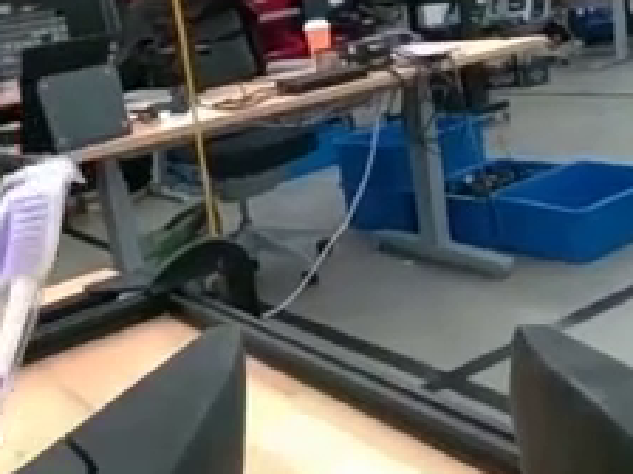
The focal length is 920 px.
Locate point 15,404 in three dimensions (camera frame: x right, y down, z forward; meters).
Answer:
(-0.213, 0.118, 0.643)

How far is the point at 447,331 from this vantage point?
2.674 metres

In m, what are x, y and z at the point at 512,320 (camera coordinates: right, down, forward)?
(0.569, 0.240, 2.691)

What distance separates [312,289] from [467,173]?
0.779m

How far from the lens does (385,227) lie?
3.499m

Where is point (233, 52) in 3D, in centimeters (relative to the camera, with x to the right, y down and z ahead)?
(-29.5, -65.3, 319.3)

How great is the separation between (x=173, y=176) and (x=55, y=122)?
3.894 feet

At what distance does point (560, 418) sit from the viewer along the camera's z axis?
0.091 metres

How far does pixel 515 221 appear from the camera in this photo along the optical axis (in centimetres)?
314.1

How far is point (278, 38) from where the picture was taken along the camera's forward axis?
147.96 inches

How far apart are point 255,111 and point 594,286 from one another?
1194 millimetres

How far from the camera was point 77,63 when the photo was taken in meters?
2.199

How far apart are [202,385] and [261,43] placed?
11.140ft

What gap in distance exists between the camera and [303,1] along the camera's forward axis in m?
4.902

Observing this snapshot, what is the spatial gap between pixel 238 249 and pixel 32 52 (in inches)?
59.97

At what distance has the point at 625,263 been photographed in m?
2.972

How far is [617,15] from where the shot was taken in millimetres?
5938

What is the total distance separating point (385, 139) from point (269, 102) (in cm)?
90.1
